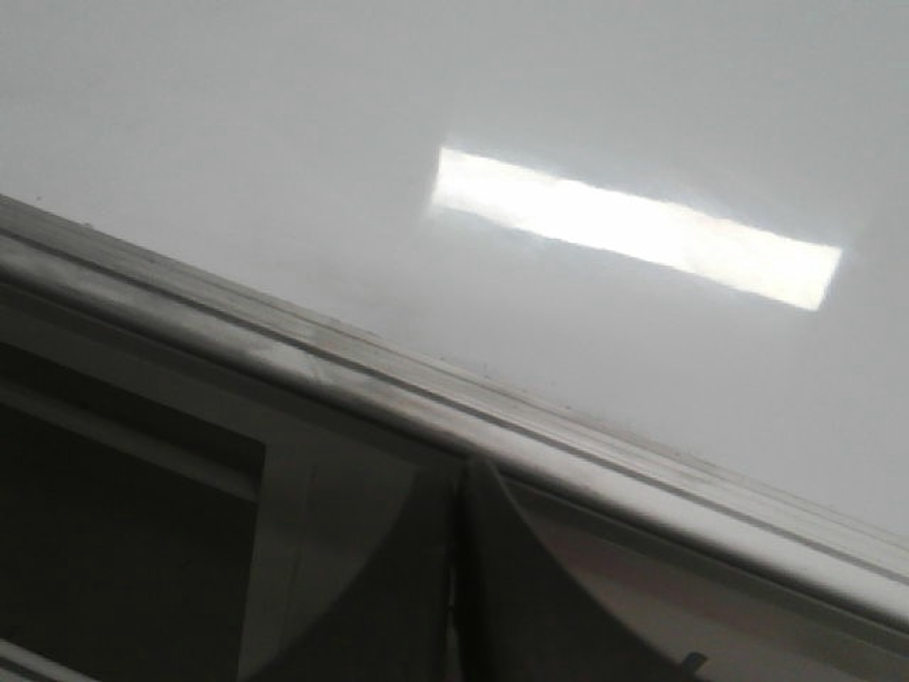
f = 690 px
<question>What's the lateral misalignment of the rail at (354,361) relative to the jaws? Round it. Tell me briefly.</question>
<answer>About 3 cm to the left.</answer>
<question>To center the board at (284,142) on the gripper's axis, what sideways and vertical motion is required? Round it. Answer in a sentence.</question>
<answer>It's 5 cm to the left and 5 cm up.</answer>
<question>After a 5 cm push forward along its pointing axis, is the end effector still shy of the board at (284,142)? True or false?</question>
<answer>True</answer>
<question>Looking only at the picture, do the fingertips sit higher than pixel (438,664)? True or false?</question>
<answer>True.</answer>
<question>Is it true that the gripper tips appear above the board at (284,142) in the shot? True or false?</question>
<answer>False.</answer>
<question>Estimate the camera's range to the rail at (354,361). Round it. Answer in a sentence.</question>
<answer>Its depth is about 19 cm.</answer>
